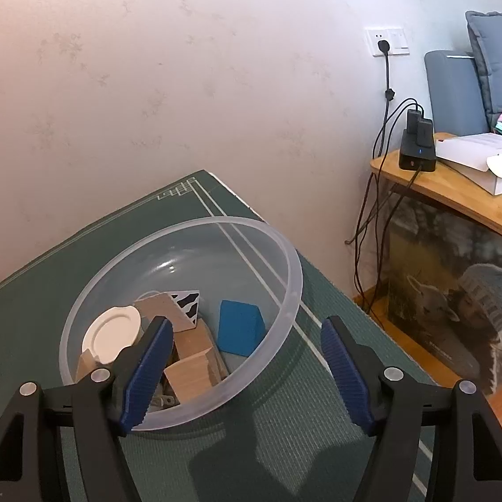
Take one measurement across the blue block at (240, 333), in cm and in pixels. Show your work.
True span ≈ 3.6 cm
Opposite edges: (237, 354), (245, 303)
Span in the image = √((245 − 237)² + (354 − 303)²) = 52 px
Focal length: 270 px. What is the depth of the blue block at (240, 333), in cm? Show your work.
Distance = focal length × true span / span in the image = 270 × 3.6 / 52 = 18.7 cm
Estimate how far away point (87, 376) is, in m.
0.067
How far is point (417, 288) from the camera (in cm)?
66.8
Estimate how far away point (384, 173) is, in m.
0.546
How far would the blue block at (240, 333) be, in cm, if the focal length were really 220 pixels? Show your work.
Distance = focal length × true span / span in the image = 220 × 3.6 / 52 = 15.2 cm
